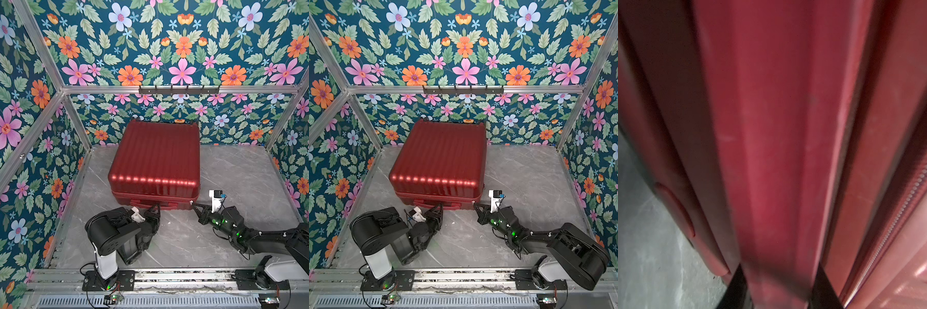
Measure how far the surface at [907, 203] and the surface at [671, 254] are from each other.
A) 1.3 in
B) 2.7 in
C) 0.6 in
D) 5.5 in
D
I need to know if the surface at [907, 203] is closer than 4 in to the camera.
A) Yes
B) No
A
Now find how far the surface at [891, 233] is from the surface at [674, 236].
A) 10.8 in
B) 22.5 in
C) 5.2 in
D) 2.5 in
C
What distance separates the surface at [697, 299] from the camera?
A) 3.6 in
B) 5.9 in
B
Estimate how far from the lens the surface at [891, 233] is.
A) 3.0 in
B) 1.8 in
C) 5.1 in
A
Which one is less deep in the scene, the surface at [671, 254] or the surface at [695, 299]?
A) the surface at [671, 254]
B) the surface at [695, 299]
A
